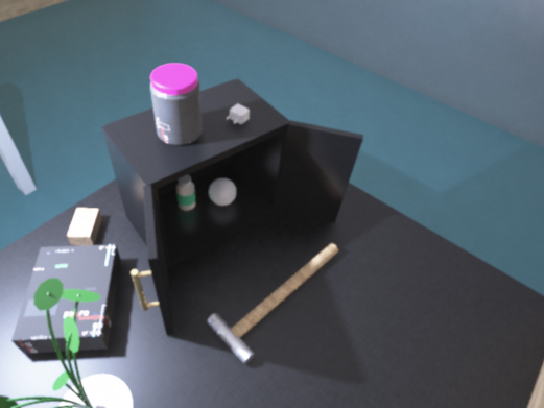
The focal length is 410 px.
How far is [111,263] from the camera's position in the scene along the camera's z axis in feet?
2.704

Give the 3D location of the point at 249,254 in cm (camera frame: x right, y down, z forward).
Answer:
(-5.4, 11.6, 94.5)

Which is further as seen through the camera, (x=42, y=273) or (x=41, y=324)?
(x=42, y=273)

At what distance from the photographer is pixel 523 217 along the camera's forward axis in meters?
2.363

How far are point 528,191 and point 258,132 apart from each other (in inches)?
90.75

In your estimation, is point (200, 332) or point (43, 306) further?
point (200, 332)

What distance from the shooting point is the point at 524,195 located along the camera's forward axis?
8.141 feet

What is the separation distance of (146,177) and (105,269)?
245 mm

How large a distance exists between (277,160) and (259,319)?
34.4 centimetres

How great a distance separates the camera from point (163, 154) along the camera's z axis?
0.740 m

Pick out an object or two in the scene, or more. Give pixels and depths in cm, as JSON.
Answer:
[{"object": "charger", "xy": [238, 114], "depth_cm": 80.0}, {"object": "box", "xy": [73, 273], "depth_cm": 80.0}, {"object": "hammer", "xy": [265, 307], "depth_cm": 83.4}, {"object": "ball", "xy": [222, 191], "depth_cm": 96.2}]

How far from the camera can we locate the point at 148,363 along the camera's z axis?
2.498ft

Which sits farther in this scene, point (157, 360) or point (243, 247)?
point (243, 247)

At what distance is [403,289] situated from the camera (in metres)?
0.923

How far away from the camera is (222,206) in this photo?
1.009 m

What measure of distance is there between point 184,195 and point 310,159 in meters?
0.306

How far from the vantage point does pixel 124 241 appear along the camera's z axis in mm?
934

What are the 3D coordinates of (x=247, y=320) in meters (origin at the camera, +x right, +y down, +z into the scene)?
(-0.048, 0.232, 0.811)
